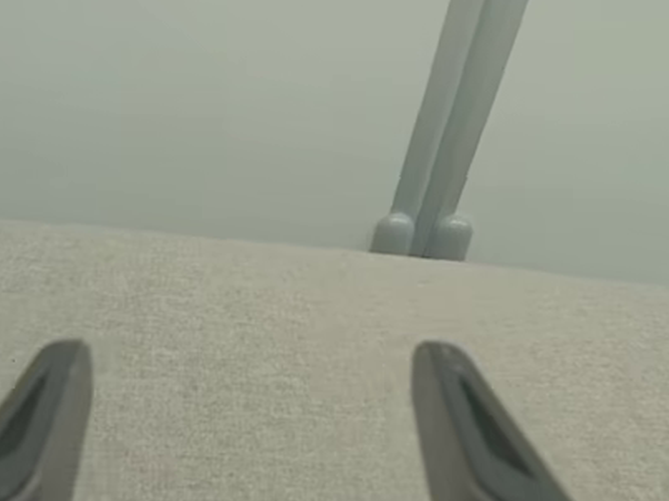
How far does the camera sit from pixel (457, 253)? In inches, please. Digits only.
32.4
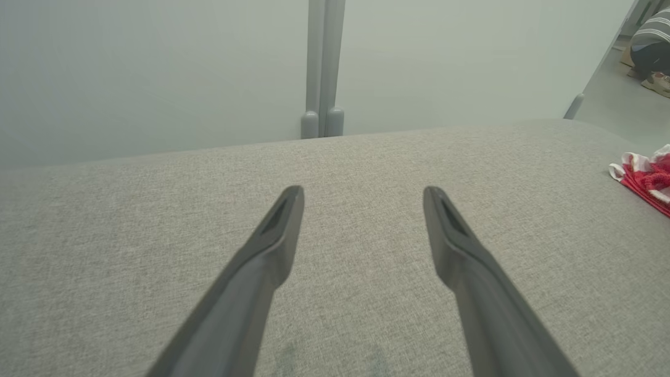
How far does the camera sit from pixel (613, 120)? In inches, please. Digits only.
53.6
